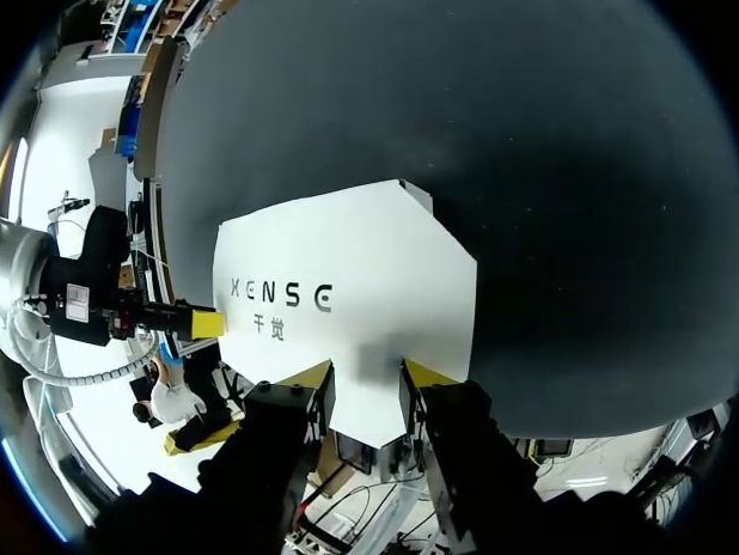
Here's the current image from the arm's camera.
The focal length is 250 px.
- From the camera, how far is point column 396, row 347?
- 12.3 centimeters
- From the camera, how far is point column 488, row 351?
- 14.4 centimeters
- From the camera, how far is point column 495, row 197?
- 12.5 centimeters
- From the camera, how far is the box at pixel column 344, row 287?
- 13.7 centimeters
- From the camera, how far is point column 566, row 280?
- 11.0 centimeters
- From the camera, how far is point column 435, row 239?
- 11.3 centimeters
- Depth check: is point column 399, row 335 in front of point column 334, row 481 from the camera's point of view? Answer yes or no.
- yes
